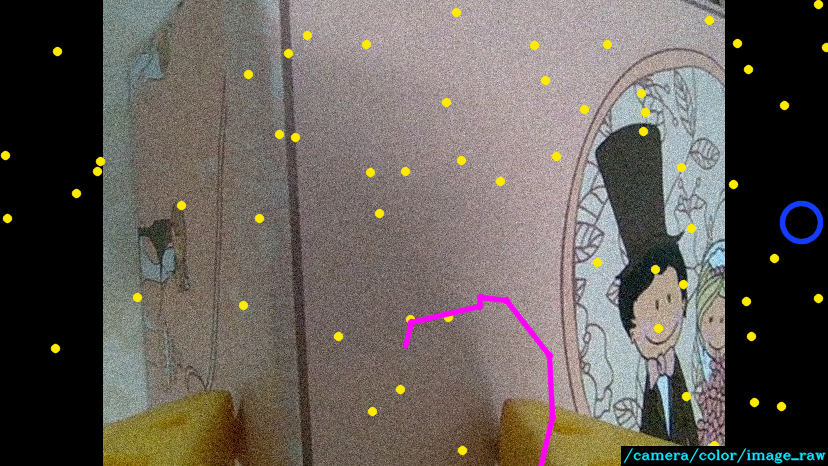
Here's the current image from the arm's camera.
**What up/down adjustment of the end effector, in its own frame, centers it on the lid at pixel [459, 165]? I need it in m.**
0.041 meters up.

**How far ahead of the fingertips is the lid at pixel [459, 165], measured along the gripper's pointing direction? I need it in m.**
Roughly 0.016 meters.

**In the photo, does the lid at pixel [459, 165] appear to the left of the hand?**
No.

